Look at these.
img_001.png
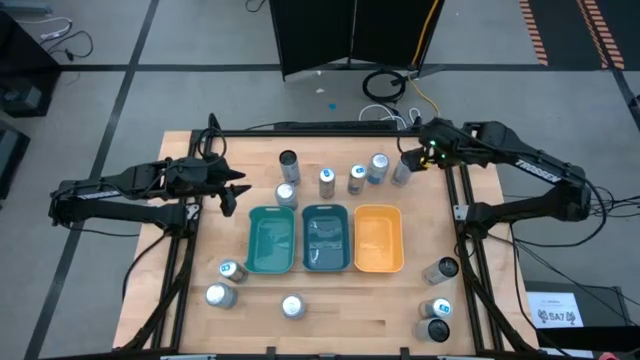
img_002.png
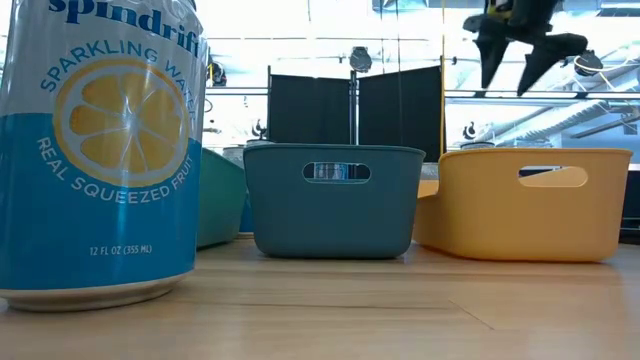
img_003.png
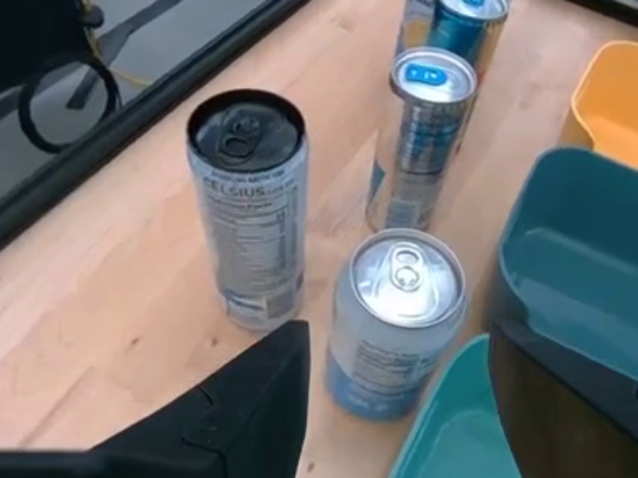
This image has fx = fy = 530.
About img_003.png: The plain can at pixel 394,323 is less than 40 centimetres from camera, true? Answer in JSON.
{"result": true}

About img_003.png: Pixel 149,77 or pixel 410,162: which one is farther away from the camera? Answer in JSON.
{"result": "pixel 149,77"}

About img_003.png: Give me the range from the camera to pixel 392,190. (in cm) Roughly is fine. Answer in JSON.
{"result_cm": 37}

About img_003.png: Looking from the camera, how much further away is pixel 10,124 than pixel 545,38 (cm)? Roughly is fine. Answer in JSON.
{"result_cm": 108}

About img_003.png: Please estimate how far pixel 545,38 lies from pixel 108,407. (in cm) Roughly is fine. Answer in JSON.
{"result_cm": 56}

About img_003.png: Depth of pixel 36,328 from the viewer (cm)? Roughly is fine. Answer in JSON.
{"result_cm": 35}

